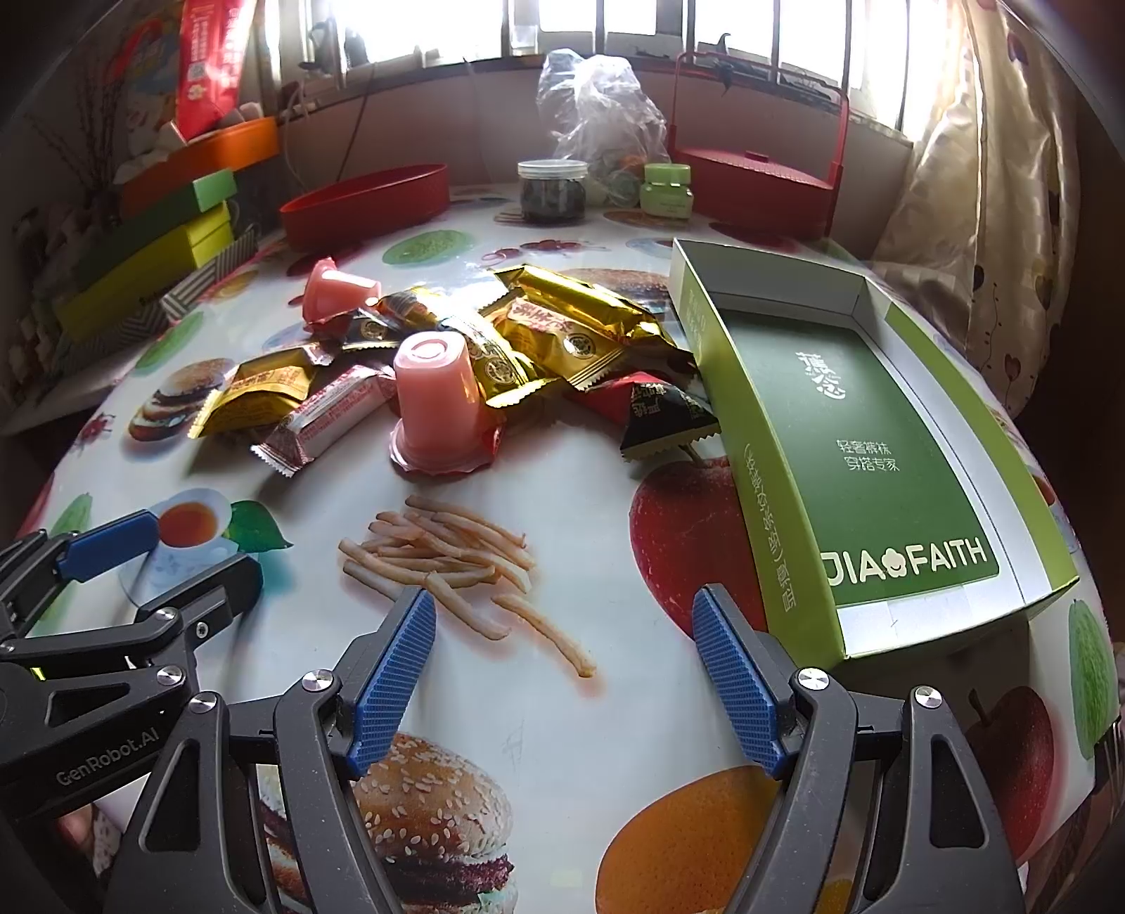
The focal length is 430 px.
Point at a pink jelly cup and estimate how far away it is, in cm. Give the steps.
Pixel: (443, 429)
Endpoints: (441, 473), (448, 332)
Size in pixels = √((448 - 441)² + (473 - 332)²) = 141 px
True size ≈ 5.2 cm
Distance from the camera = focal length × true size / size in pixels = 430 × 5.2 / 141 = 15.9 cm
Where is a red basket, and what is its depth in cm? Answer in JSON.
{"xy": [751, 192], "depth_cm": 36.8}
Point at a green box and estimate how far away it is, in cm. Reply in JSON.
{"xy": [896, 515], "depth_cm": 13.7}
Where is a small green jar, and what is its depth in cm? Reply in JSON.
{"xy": [666, 195], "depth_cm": 35.9}
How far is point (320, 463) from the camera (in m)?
0.16
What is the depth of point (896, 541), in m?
0.13
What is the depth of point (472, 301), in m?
0.25
